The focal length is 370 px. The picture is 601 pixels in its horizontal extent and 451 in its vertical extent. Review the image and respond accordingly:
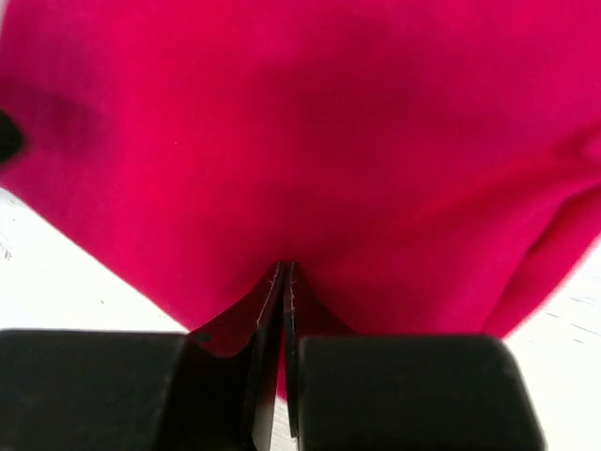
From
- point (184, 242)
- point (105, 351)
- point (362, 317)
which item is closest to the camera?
point (105, 351)

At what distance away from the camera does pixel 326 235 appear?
13.6 cm

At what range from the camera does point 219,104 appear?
0.14 meters

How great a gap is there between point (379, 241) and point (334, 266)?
19mm

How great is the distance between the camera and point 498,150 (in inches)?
4.48

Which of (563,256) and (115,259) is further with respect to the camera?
(115,259)

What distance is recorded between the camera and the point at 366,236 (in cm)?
13.1

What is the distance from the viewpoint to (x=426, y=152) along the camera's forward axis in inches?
4.72

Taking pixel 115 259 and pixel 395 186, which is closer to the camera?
pixel 395 186

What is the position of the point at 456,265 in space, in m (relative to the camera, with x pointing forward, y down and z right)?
(0.121, 0.011, 0.051)

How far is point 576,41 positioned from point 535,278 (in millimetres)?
72

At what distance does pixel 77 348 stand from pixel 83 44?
0.15m

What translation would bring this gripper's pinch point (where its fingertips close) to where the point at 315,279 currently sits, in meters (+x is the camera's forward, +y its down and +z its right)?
(-0.011, 0.002, 0.012)

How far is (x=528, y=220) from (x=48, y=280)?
24.2cm

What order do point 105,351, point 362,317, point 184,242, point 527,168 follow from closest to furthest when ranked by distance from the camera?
point 105,351
point 527,168
point 362,317
point 184,242

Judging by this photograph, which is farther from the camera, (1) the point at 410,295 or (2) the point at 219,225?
(2) the point at 219,225

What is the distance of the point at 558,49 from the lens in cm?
10.5

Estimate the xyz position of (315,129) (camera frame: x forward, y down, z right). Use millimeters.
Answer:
(128, -35, 5)

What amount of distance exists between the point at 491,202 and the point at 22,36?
190 mm

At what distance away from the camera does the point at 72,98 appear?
151 millimetres

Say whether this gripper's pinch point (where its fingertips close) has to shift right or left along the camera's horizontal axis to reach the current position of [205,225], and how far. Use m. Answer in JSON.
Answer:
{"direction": "left", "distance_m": 0.033}

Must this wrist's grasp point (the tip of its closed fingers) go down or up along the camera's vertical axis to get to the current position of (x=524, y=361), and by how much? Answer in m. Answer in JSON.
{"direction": "down", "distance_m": 0.040}

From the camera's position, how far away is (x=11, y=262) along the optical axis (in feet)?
0.71

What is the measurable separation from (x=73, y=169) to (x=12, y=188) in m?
0.04

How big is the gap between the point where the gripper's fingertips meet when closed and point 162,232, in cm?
5.5

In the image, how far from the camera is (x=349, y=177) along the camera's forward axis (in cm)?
12.9

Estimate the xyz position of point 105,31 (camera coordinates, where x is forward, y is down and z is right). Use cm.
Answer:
(13.8, -7.6, -7.4)
